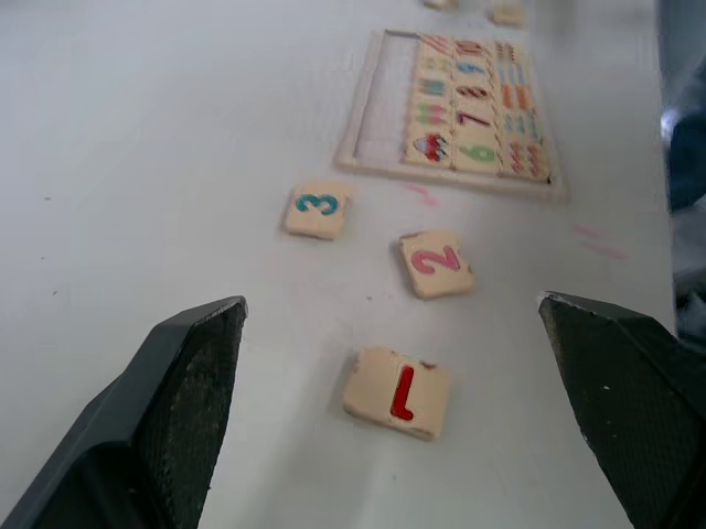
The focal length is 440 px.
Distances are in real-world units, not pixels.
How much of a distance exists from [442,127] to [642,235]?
0.415ft

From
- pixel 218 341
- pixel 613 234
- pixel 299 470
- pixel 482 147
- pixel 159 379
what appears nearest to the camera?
pixel 159 379

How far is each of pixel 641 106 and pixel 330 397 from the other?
12.52 inches

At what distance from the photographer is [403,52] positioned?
342 mm

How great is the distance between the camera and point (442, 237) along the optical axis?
0.688 ft

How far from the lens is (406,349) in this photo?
17.2cm

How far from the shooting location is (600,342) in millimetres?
79

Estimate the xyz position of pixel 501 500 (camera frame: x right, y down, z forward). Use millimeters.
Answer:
(47, 75, 136)

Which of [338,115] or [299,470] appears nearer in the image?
[299,470]

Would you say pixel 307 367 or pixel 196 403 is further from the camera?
pixel 307 367

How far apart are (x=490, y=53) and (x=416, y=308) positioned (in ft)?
0.86

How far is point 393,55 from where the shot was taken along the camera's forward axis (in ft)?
1.11

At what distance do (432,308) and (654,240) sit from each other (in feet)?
0.43

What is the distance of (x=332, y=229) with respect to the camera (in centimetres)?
20.6

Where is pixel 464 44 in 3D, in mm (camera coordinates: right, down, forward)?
(91, -180, 354)

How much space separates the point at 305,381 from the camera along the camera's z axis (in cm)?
16.0

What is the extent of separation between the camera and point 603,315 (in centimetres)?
7.8

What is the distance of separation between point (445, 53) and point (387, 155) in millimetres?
148

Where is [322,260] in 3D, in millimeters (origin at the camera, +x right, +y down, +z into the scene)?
(-14, -1, 199)

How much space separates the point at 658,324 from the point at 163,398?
8.0cm

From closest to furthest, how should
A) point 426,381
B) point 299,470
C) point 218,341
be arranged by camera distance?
1. point 218,341
2. point 299,470
3. point 426,381

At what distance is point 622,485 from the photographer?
7.3 cm

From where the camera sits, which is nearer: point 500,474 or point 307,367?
point 500,474
